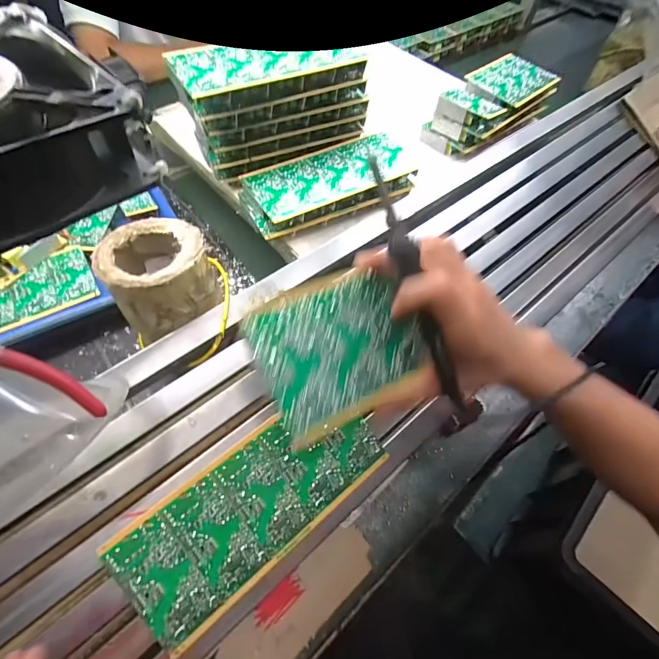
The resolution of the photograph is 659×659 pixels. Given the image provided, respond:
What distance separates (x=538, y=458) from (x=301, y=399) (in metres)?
0.692

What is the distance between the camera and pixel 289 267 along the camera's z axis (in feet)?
1.280

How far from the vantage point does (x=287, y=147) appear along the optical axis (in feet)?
1.600

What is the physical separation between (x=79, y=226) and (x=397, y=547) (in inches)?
22.01

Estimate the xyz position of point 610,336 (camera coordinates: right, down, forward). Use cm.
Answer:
(68.8, 1.7, 89.7)

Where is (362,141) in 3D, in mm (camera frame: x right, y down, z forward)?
(45, -257, 501)

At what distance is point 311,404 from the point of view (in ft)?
0.807

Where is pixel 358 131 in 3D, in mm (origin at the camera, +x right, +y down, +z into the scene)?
(42, -285, 528)

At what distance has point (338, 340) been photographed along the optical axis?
263mm

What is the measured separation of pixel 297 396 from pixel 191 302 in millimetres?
175

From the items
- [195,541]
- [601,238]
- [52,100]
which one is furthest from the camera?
[601,238]

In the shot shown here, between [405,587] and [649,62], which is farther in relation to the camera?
[405,587]

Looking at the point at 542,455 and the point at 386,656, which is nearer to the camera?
the point at 386,656

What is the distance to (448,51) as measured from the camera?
906mm

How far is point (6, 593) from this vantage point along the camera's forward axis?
261 mm

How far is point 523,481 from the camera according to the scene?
735 mm

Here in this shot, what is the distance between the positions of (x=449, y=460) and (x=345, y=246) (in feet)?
0.861

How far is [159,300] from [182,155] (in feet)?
1.108

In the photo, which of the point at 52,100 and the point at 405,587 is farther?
the point at 405,587

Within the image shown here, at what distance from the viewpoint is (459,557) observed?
876mm

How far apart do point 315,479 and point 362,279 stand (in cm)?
17.7

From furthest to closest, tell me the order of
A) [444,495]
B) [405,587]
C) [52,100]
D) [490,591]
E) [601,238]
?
[405,587]
[490,591]
[601,238]
[444,495]
[52,100]

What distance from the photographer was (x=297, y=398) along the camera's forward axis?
24.4 cm
